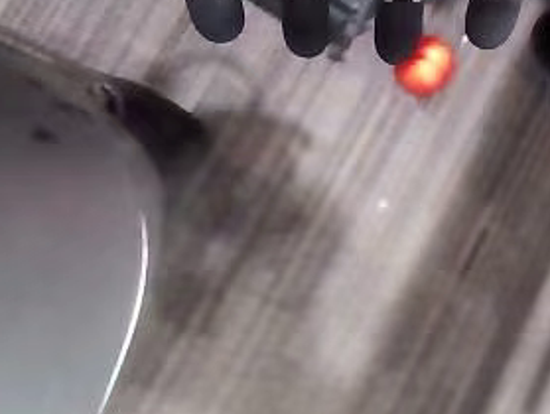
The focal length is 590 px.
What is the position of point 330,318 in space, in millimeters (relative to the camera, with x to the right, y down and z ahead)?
(55, 108, 585)

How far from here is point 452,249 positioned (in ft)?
1.969

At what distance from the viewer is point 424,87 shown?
0.552m

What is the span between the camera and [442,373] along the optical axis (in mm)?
615

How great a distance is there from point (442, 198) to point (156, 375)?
1.040 ft

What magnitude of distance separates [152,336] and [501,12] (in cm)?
46.7

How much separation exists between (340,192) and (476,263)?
16.8 centimetres

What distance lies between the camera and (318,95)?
56.4 cm

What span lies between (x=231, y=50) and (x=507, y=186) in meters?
0.313

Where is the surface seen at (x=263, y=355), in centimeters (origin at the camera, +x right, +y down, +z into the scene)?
(-0.9, 14.0, 57.7)

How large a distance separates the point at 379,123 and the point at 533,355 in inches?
12.38

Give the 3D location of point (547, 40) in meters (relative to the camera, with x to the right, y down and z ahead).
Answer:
(0.036, -0.022, 0.074)

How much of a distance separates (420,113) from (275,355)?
0.904 ft

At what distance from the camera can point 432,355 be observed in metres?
0.610

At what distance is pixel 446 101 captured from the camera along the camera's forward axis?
0.588 metres

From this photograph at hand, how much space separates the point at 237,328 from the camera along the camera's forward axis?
570mm

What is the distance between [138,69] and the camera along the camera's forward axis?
1.754 feet

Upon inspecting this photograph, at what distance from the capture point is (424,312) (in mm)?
602
